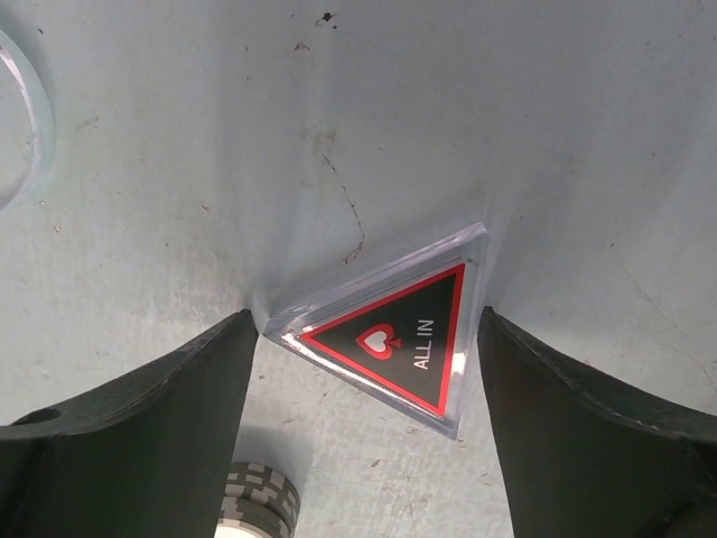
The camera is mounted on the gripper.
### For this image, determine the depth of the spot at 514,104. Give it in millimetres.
~127 millimetres.

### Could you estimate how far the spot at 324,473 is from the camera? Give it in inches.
~7 inches.

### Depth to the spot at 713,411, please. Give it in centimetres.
~16 centimetres.

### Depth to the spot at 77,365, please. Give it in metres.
~0.16 metres.

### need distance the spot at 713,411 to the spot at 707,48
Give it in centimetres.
~12 centimetres.

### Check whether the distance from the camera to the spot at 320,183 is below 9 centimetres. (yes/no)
No.

